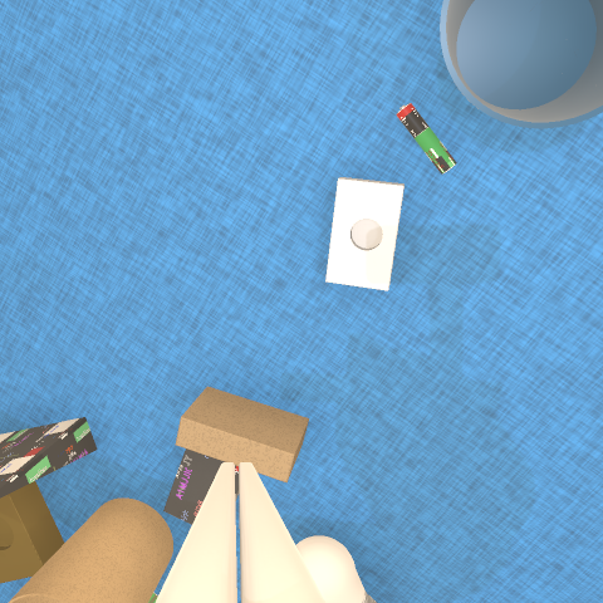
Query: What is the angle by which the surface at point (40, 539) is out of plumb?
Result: 0°
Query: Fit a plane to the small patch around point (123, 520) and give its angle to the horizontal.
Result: 87°
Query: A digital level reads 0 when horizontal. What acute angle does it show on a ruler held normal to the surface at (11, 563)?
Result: 90°
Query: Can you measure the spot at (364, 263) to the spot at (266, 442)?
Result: 13 cm
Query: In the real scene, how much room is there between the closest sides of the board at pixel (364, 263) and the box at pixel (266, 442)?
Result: 10 cm
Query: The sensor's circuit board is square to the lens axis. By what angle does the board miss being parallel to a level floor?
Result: 18°
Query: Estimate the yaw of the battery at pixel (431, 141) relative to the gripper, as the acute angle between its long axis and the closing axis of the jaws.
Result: 49°
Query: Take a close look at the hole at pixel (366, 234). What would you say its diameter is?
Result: 2 cm
